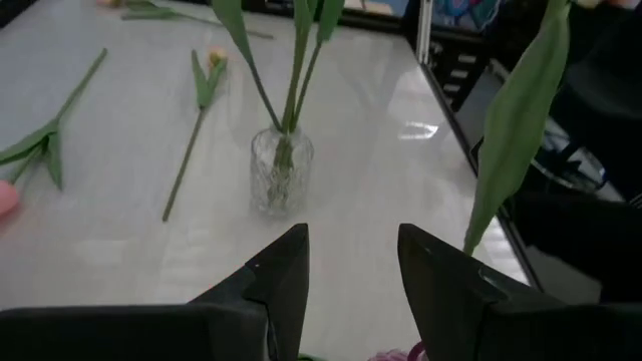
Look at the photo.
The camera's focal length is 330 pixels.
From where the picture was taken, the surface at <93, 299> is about 276 mm away.
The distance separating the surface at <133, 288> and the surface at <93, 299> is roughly 31 mm.
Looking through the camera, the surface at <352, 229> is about 380 mm away.
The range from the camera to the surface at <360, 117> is 524 mm.
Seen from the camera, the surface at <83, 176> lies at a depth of 350 mm.
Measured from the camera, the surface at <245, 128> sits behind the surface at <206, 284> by 146 mm.
